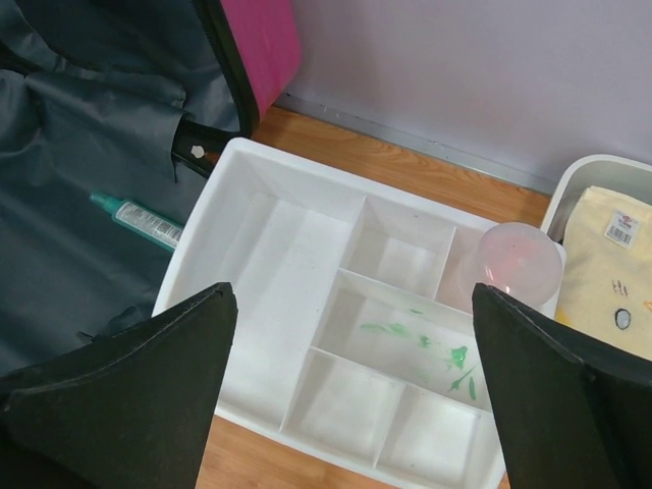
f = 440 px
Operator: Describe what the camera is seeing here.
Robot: Two dark gripper fingers are over a white compartmented tray on a wood-look surface, with a translucent round container at its right end, dark fabric and a green tube on the left, and a cream cloth item in a bin on the right.
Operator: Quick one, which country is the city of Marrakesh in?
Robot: Marrakesh is in Morocco.
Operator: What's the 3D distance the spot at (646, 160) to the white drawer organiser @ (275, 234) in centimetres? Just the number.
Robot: 44.3
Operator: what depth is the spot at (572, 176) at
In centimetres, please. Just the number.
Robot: 48.5
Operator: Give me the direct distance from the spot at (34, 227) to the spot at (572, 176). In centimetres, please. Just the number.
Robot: 64.4
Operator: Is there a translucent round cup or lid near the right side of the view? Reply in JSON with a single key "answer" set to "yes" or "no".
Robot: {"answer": "yes"}
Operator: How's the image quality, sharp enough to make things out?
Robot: Yes, it's evenly lit and reasonably sharp, though a bit soft in the fine detail.
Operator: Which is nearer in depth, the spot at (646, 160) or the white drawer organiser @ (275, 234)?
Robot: white drawer organiser @ (275, 234)
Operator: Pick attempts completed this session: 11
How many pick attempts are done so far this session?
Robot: 11 pick attempts have been completed this session.
